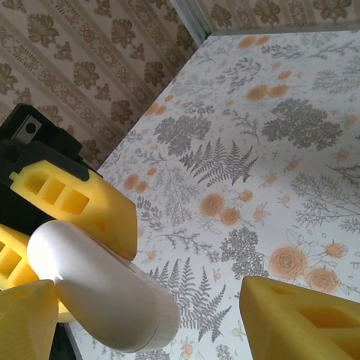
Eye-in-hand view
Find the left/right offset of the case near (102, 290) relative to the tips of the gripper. Measured sideways from the fingers, the position of the case near (102, 290) is 1.4 cm to the left.
